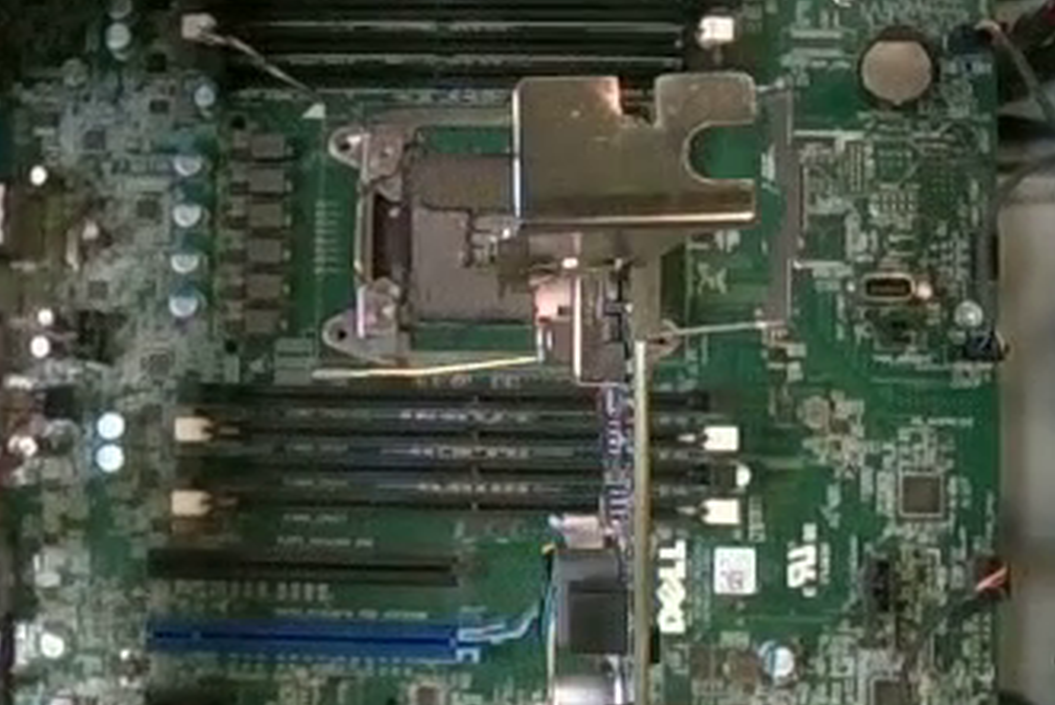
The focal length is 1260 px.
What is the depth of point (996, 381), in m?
0.358
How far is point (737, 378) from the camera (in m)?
0.362
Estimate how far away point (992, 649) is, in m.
0.354
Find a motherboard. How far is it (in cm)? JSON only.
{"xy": [313, 422], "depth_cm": 36.4}
